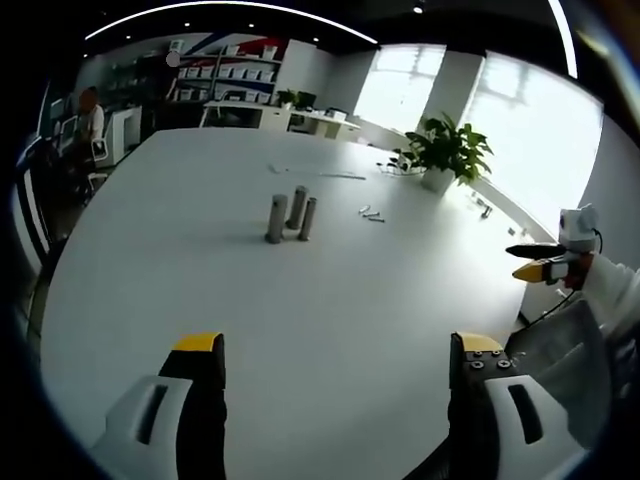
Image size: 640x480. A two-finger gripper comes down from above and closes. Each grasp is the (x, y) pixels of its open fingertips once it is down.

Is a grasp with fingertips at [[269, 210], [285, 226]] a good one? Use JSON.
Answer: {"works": true}

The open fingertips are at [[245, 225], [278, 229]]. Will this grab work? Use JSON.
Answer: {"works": false, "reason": "misses"}

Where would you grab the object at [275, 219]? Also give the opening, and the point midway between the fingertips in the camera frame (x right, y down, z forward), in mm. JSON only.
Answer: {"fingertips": [[261, 216], [292, 220]], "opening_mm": 40, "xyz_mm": [-72, -33, 266]}

